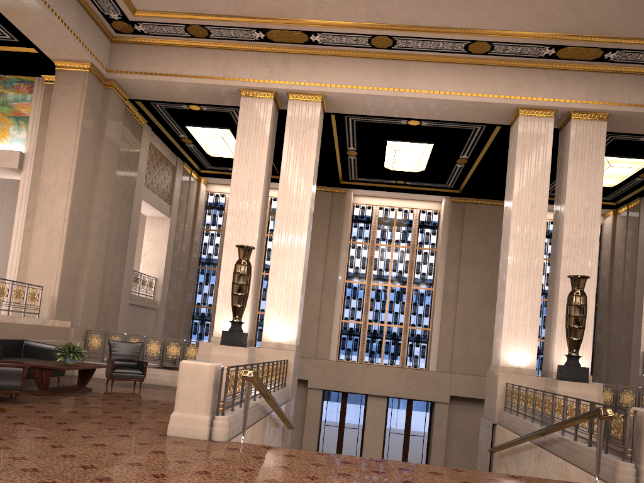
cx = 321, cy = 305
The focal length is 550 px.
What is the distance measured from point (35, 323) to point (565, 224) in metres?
10.4

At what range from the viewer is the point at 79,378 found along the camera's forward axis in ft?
30.2

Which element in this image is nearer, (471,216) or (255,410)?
(255,410)

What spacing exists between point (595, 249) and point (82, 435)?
9.81 m

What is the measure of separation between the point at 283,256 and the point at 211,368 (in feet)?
18.7

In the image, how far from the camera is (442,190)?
17797 mm

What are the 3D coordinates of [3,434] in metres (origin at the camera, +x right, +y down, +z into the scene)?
(-2.96, 1.20, 5.15)

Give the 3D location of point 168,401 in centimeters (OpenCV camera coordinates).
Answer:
(-243, 153, 876)

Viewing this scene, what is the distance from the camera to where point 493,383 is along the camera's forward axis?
36.0 feet

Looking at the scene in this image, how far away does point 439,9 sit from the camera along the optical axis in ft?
32.5

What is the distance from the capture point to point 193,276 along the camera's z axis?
18.7 meters

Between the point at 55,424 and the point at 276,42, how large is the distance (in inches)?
349

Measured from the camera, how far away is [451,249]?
17868mm

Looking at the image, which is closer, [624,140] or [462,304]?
[624,140]

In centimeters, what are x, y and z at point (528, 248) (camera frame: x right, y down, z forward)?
(412, -114, 1105)

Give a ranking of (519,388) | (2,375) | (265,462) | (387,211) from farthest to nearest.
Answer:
(387,211)
(519,388)
(2,375)
(265,462)

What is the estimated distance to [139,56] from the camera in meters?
11.8

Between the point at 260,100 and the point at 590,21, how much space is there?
6.38 metres

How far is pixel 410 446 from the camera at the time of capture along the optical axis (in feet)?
57.7

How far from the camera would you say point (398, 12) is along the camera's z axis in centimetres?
1014

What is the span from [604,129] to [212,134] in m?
9.29

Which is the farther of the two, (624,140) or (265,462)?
(624,140)

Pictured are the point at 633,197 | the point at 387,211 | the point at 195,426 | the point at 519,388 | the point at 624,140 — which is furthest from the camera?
the point at 387,211
